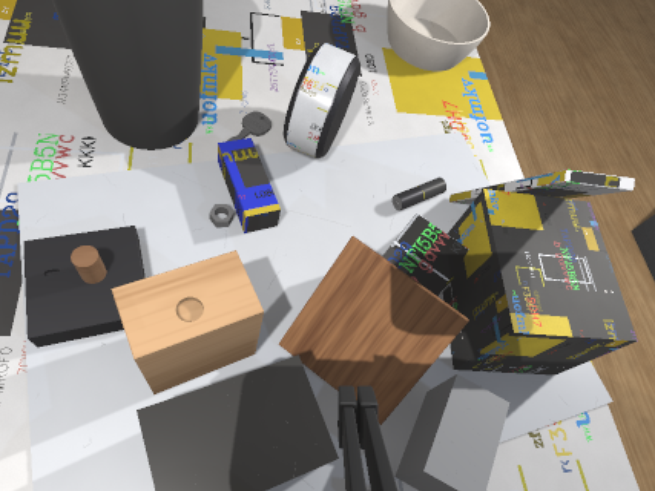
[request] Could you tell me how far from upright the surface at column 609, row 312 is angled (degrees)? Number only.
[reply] 90
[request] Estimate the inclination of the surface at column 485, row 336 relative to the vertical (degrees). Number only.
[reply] 0
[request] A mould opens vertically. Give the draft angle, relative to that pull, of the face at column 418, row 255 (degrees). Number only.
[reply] 90
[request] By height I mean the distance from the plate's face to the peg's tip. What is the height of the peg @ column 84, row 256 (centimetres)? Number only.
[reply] 2.3
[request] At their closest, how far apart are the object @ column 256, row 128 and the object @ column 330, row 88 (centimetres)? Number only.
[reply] 2.1
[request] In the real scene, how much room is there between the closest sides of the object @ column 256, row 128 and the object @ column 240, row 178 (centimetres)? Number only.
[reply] 1.2
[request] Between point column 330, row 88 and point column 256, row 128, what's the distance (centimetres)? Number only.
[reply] 9.5
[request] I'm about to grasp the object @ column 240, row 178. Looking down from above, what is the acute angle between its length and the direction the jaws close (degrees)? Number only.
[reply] 67
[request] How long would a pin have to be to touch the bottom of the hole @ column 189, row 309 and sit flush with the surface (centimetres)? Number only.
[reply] 0.4
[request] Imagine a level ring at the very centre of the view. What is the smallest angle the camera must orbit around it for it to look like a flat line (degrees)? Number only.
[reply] 57
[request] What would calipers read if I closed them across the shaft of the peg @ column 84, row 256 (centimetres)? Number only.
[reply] 1.5
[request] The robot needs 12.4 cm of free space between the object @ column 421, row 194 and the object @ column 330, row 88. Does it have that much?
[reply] no
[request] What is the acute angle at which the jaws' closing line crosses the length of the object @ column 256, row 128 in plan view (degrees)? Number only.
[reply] 53
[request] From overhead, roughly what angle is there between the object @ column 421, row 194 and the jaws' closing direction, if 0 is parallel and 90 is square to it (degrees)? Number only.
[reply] 32
